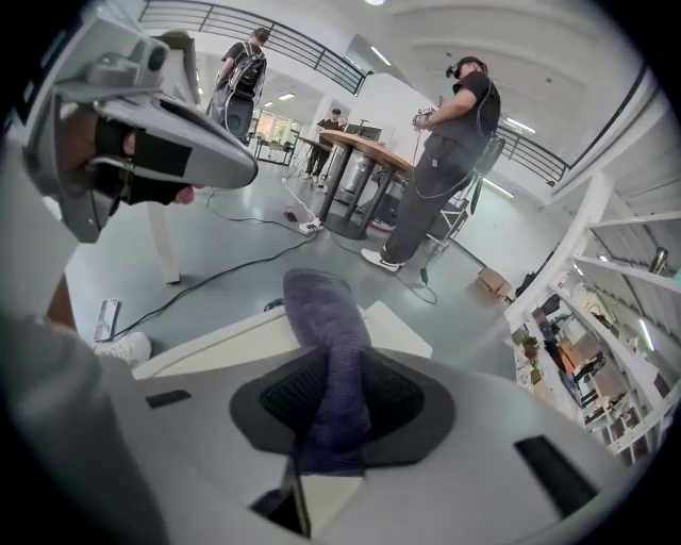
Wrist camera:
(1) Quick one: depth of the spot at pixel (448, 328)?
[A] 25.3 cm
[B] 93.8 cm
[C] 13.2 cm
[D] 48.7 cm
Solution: B
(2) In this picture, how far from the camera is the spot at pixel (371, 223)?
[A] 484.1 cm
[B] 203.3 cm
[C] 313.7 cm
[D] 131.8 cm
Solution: B
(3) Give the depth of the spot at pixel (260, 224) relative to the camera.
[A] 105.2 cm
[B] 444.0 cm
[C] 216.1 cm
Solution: A
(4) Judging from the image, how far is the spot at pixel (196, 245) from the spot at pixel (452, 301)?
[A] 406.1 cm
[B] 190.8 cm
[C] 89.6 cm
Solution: B
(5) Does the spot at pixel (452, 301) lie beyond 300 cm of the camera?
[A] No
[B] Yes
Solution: A
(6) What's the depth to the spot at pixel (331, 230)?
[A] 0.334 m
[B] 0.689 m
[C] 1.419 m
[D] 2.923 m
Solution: C
